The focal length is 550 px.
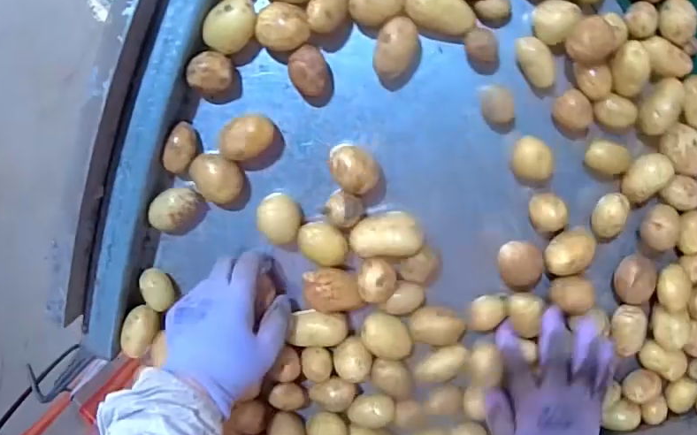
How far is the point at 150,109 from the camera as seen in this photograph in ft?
1.454

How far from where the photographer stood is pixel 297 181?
496mm

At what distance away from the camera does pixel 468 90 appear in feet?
1.514

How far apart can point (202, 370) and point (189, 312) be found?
0.053 metres

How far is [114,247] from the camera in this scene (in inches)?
18.44

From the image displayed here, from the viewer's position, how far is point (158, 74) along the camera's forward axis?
436 millimetres

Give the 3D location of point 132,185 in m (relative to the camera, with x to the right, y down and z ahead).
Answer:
(-0.192, -0.028, 0.455)

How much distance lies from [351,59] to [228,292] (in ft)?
0.740

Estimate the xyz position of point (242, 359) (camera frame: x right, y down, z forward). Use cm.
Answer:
(-8.8, 11.4, 42.7)

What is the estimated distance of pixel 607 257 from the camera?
49.0 centimetres

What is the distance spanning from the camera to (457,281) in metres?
0.515

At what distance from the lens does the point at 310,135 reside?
48.5cm

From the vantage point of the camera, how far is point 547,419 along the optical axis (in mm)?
435

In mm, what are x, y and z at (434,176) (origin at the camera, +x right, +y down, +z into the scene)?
(76, -37, 485)
